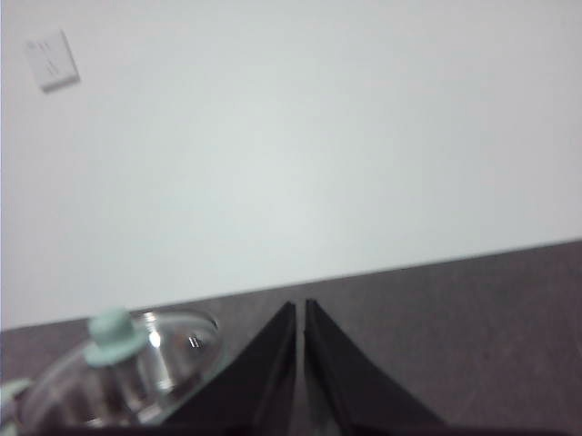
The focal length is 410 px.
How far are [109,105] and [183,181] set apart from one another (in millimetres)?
197

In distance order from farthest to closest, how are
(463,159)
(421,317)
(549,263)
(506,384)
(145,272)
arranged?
1. (145,272)
2. (463,159)
3. (549,263)
4. (421,317)
5. (506,384)

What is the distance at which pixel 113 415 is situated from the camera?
329 mm

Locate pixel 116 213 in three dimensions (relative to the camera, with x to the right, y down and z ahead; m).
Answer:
(-0.372, -0.006, 0.844)

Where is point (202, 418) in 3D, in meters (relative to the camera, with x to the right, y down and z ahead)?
(-0.016, 0.033, 0.068)

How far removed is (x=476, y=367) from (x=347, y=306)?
24.3cm

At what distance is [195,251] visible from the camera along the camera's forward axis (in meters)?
0.836

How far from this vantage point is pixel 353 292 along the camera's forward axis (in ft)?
2.316

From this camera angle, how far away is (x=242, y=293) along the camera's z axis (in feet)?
2.723

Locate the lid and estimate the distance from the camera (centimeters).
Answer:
(123, 367), 33.8 centimeters

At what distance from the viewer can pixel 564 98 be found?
25.46 inches

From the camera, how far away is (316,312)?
112 millimetres

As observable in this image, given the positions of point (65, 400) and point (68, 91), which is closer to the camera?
point (65, 400)

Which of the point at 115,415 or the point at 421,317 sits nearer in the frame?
the point at 115,415

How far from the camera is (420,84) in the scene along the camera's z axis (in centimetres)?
68.2

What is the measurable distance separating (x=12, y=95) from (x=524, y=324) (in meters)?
0.973

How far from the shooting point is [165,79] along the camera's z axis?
0.758 m

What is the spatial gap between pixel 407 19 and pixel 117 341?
62.6 centimetres
